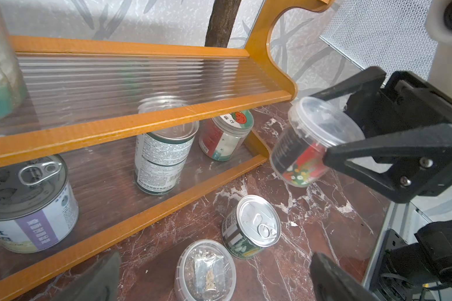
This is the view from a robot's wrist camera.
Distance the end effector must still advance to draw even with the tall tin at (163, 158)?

approx. 0.154 metres

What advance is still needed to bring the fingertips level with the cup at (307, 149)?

approx. 0.092 metres

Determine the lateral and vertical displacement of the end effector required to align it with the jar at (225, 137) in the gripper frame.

right by 0.022 metres, then down by 0.046 metres

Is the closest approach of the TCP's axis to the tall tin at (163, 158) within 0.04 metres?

no

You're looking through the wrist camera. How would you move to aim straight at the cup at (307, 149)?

right by 0.082 metres, then up by 0.014 metres

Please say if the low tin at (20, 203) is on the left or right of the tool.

left

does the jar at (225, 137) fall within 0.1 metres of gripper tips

no

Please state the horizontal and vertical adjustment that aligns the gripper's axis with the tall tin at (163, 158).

left by 0.062 metres, then down by 0.028 metres

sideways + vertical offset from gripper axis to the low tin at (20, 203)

left by 0.166 metres, then down by 0.024 metres

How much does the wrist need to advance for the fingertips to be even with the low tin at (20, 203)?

approx. 0.069 metres

